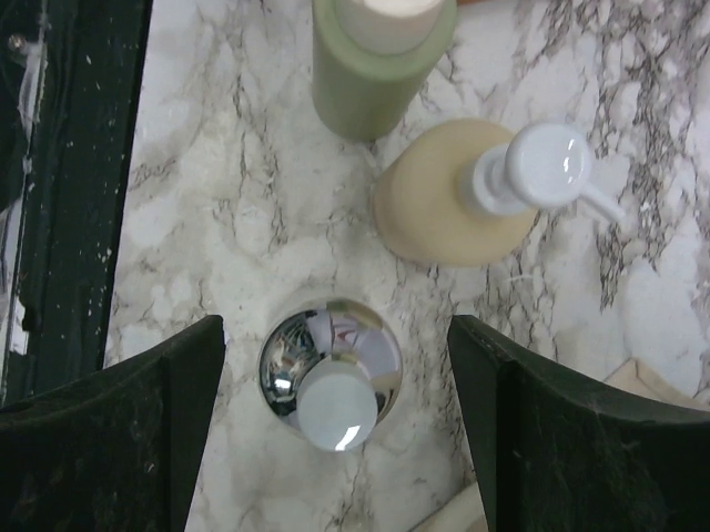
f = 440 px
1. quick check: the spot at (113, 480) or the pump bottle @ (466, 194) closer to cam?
The spot at (113, 480)
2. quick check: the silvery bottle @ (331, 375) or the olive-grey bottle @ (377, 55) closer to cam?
The silvery bottle
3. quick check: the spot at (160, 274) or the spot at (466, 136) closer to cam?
The spot at (466, 136)
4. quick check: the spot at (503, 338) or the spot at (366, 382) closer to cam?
The spot at (503, 338)
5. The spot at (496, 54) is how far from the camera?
33.4 centimeters
